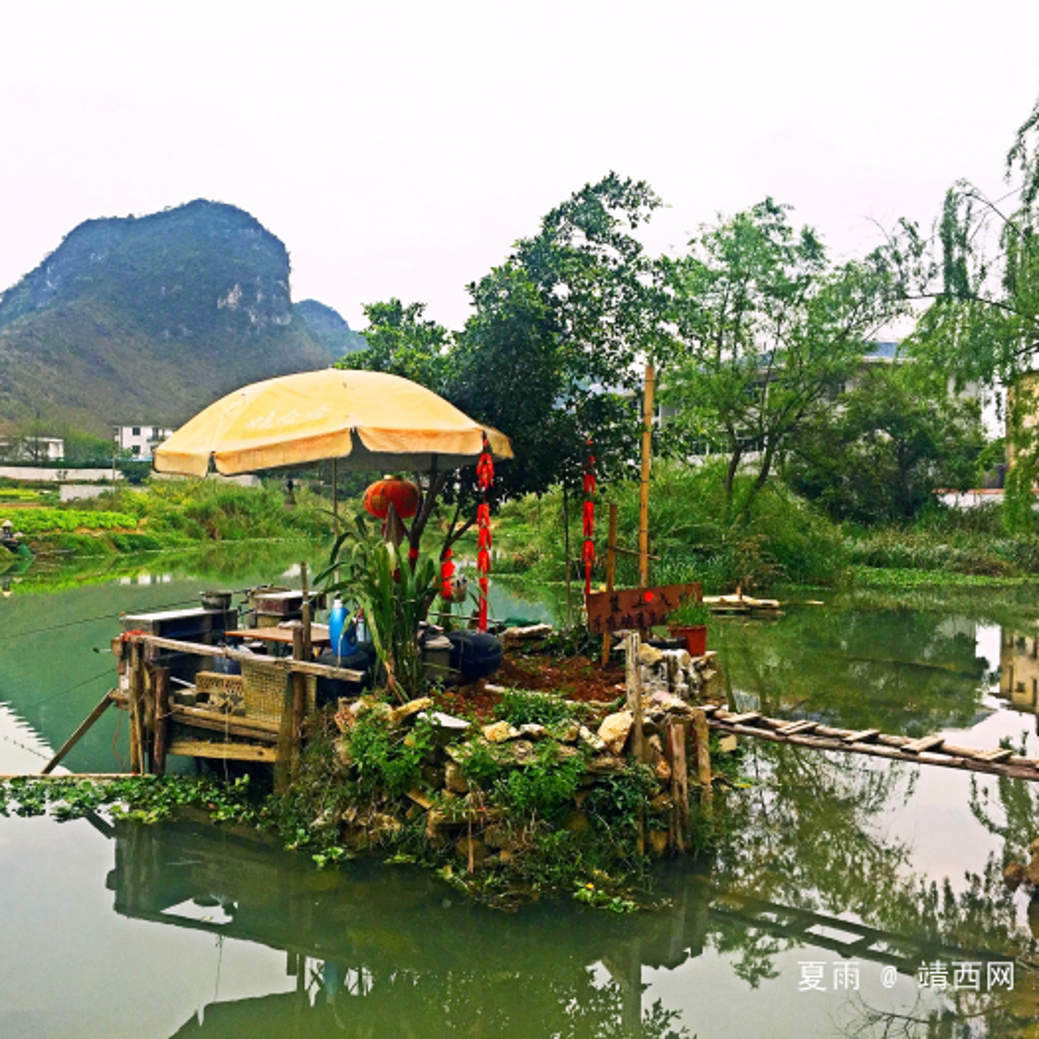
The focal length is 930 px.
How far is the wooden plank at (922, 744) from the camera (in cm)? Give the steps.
Edges: (901, 750), (942, 738)
Physical size ≈ 28.2 cm
Apparent size = √((942 − 901)² + (750 − 738)²) = 43 px
Depth = focal length × physical size / apparent size = 930 × 28.2 / 43 = 609.9 cm
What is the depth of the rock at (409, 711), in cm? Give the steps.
Edges: (388, 721), (430, 698)
Physical size ≈ 31.4 cm
Apparent size = √((430 − 388)² + (721 − 698)²) = 48 px
Depth = focal length × physical size / apparent size = 930 × 31.4 / 48 = 608.4 cm
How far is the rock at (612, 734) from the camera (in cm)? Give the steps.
Edges: (618, 710), (618, 754)
Physical size ≈ 27.6 cm
Apparent size = 754 − 710 = 44 px
Depth = focal length × physical size / apparent size = 930 × 27.6 / 44 = 583.4 cm
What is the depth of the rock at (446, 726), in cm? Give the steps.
Edges: (415, 718), (464, 735)
Physical size ≈ 32.7 cm
Apparent size = √((464 − 415)² + (735 − 718)²) = 52 px
Depth = focal length × physical size / apparent size = 930 × 32.7 / 52 = 584.8 cm
